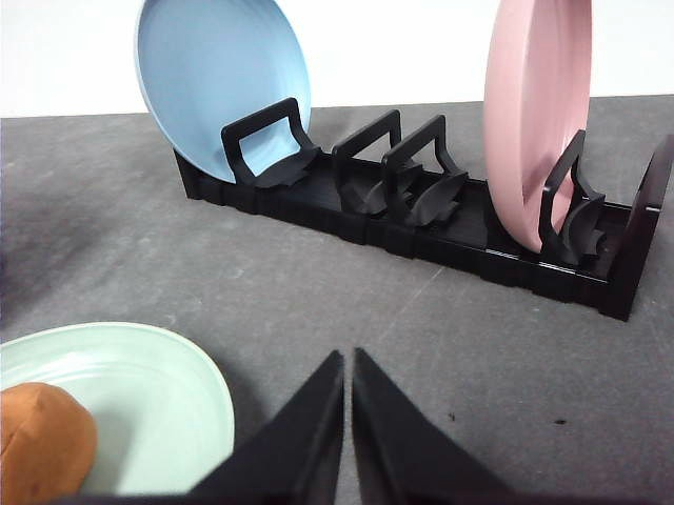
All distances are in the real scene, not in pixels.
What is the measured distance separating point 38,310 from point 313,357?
213mm

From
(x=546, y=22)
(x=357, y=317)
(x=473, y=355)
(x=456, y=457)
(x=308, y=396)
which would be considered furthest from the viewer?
(x=546, y=22)

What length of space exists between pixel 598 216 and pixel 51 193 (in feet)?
1.77

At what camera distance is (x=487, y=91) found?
0.827 ft

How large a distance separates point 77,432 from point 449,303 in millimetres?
223

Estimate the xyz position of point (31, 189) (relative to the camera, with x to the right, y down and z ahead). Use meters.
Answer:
(-0.352, -0.069, 0.535)

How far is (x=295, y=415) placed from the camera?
0.293 ft

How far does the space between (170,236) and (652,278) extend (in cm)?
38.1

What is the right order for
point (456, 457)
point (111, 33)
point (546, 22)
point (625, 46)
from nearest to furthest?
1. point (456, 457)
2. point (546, 22)
3. point (625, 46)
4. point (111, 33)

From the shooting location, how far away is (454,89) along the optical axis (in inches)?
26.64

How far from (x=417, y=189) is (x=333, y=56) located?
13.04 inches

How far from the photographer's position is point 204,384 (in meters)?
0.25

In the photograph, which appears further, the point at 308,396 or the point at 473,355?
the point at 473,355

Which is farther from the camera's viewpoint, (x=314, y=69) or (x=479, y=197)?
(x=314, y=69)

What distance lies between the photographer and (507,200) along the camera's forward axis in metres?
0.27

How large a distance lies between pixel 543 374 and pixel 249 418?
16.3cm

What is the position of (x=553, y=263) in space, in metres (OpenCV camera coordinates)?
(0.134, 0.008, 0.310)

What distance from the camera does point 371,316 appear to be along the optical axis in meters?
0.32

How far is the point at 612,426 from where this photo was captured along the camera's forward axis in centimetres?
23.5

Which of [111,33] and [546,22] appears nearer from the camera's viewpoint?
[546,22]

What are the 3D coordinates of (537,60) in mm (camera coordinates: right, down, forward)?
(137, -137, 343)

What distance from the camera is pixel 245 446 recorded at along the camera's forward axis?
0.08 meters

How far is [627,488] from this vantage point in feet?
0.68
